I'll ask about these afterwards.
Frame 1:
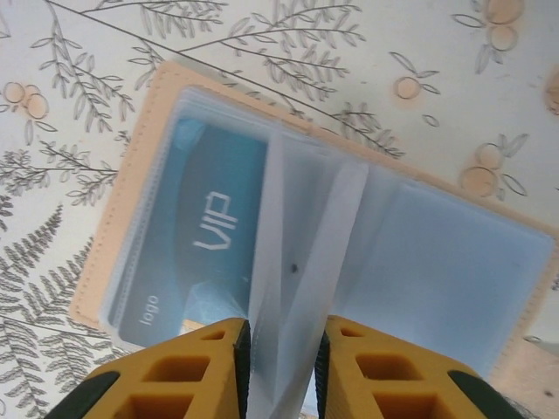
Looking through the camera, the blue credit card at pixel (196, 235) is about 12.6 cm away.
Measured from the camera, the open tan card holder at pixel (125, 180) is 13.4 cm away.
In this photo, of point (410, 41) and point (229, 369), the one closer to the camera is point (229, 369).
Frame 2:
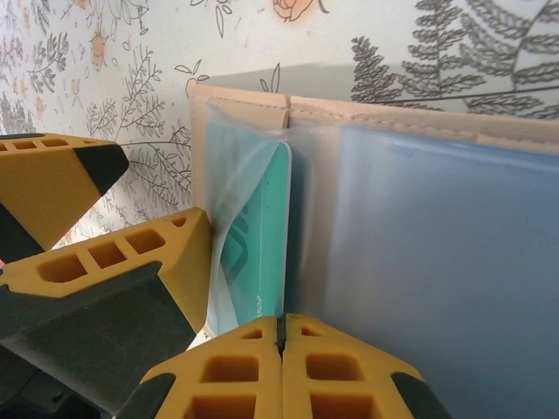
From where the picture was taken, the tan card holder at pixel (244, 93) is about 11.1 cm away.
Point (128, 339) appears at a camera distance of 9.4 cm.
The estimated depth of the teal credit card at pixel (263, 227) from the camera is 10.2 cm.
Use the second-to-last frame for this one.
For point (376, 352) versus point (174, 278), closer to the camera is point (376, 352).
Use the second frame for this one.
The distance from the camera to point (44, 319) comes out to 7.5 cm.
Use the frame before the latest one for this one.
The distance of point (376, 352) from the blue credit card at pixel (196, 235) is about 7.7 cm.
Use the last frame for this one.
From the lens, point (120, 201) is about 20.1 cm away.
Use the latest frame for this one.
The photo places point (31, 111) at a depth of 29.9 cm.
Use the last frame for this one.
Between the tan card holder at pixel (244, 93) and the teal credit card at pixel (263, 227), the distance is 4.4 cm.
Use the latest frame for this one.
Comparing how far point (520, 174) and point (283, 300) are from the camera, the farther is point (283, 300).
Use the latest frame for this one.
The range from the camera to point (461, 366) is 7.4 cm.
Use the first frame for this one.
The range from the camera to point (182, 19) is 12.7 cm.
